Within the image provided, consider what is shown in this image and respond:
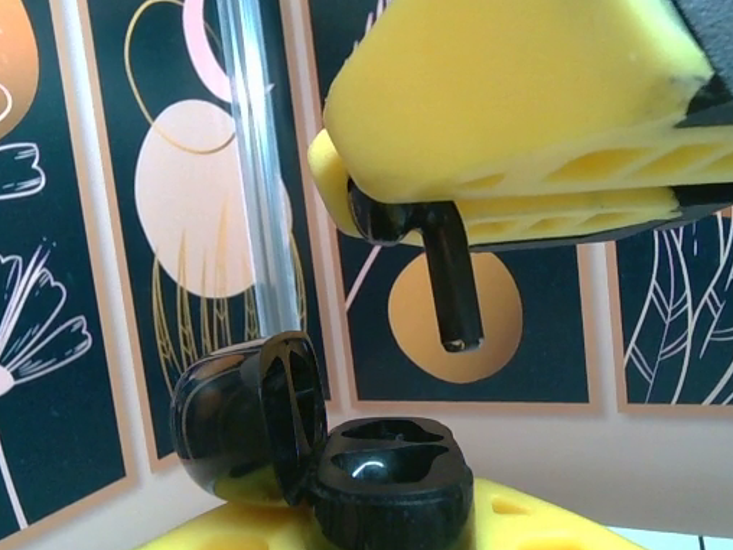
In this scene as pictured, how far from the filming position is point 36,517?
0.502m

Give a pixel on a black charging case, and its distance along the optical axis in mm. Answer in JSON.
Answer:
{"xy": [388, 488], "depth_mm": 64}

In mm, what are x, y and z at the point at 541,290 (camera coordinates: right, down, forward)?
(208, 19, 668)

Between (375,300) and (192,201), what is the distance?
265 millimetres

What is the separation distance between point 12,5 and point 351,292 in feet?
1.553

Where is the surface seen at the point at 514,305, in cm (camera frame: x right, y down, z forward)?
(17.9, 3.7, 68.4)

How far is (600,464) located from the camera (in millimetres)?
649

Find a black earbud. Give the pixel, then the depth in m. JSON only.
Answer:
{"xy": [453, 286], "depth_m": 0.077}

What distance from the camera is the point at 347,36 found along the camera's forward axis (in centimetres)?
74.4

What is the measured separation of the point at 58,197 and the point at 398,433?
1.845ft

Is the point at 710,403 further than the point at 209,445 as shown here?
Yes

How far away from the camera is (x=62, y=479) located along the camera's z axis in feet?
1.729

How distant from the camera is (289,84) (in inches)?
31.11

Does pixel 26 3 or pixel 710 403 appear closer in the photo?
pixel 26 3

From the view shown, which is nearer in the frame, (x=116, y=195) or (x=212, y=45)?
(x=116, y=195)

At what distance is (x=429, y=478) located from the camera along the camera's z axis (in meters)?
0.067

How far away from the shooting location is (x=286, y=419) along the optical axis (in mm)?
73

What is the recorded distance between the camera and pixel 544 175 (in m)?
0.068

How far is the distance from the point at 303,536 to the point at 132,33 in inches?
27.75
